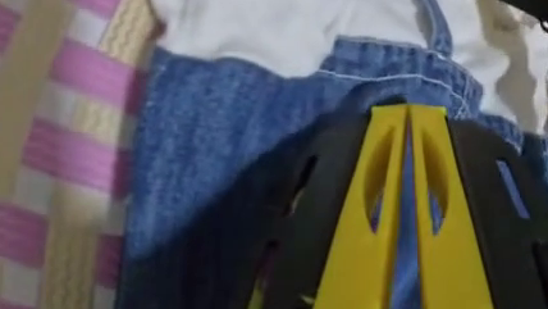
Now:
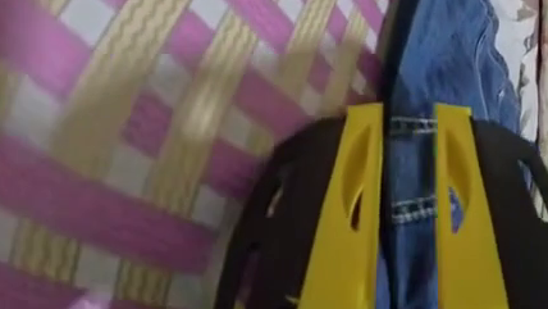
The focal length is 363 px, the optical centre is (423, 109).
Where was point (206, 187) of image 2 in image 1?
moved
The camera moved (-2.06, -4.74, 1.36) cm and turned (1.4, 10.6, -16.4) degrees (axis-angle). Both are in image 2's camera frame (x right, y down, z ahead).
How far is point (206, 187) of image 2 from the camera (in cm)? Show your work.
In image 1: it moved, so can't triangulate
Depth ≈ 8.2 cm
